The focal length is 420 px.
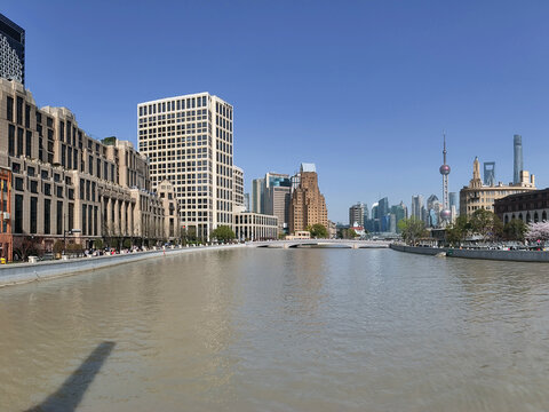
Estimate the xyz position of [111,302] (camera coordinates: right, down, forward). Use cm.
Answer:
(-1264, 754, 3384)

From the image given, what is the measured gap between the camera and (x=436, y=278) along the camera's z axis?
49.5 metres

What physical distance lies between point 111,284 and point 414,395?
41.8 meters

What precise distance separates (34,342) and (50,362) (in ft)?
13.8

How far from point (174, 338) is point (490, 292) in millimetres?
28814

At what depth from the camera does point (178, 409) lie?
12434 millimetres

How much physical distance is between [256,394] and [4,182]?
218 feet

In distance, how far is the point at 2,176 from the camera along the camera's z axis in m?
65.4

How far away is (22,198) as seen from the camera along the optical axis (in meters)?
81.5

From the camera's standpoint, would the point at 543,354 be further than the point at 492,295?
No

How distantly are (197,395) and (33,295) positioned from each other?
31.9 meters

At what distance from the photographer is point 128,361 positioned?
17377mm

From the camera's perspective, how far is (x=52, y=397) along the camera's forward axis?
1362 cm

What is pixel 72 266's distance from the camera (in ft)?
212

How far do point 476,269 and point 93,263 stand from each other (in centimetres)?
6199

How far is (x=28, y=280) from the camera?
50.9m

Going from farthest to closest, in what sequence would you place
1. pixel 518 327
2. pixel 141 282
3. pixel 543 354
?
1. pixel 141 282
2. pixel 518 327
3. pixel 543 354

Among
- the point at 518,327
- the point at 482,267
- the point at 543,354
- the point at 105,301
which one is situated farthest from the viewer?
the point at 482,267

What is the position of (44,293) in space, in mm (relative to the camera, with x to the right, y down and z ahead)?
(-21390, 8165, 40779)

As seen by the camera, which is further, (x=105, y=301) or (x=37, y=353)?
(x=105, y=301)

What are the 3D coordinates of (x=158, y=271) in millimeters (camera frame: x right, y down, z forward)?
(-17430, 9961, 65260)

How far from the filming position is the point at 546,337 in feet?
65.7

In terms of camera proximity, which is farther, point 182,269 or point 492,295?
point 182,269
